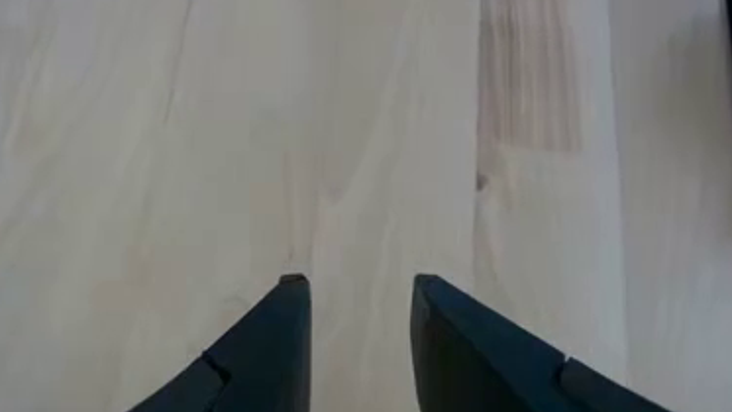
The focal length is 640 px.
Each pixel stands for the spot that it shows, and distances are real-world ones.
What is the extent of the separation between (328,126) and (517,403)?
137 mm

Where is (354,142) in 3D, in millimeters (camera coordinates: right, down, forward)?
(-4, -19, 193)

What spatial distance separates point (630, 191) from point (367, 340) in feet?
0.33

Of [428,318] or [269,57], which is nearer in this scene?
[428,318]

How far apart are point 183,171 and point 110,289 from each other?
0.04 meters

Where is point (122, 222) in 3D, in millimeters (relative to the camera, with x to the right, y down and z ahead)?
(-67, 5, 168)

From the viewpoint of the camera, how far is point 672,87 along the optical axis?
0.23 meters

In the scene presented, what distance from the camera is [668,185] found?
0.22 meters

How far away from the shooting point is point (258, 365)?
0.232ft

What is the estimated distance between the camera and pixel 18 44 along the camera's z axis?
175 millimetres

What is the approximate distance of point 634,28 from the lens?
235 millimetres

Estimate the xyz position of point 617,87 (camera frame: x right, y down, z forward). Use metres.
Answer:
(0.084, -0.040, 0.225)

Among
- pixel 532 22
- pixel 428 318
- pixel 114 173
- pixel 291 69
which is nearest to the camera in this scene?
pixel 428 318

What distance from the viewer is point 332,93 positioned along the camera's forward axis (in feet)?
0.65

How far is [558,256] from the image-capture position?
199 mm

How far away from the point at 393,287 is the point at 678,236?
96mm

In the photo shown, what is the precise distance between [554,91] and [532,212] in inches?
1.76

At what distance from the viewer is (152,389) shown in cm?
15.7

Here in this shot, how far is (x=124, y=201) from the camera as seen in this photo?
6.68 inches

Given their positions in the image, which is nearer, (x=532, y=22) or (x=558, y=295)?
(x=558, y=295)

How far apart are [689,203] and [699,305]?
0.109 feet

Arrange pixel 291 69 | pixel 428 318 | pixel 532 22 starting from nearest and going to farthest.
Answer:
pixel 428 318, pixel 291 69, pixel 532 22
